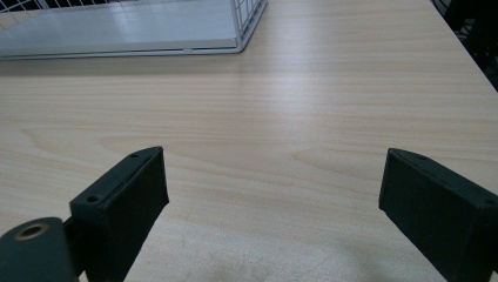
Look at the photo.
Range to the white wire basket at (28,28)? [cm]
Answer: 37.5
